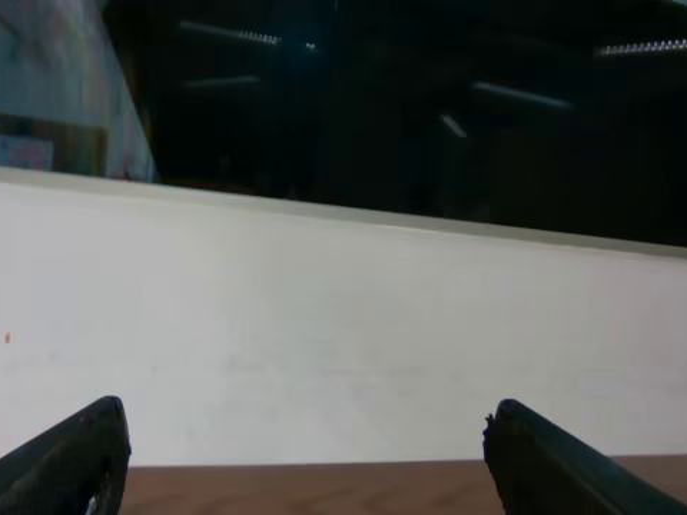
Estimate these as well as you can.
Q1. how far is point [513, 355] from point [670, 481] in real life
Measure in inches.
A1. The distance is about 13 inches.

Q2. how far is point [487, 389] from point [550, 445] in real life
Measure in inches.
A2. The distance is about 28 inches.

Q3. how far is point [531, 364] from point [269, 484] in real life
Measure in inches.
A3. The distance is about 17 inches.

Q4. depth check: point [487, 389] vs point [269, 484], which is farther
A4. The farther one is point [487, 389].

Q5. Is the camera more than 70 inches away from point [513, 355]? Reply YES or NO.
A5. NO

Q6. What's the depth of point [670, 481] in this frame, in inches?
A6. Point [670, 481] sits about 30 inches away.

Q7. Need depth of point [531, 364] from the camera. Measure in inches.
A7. About 30 inches.

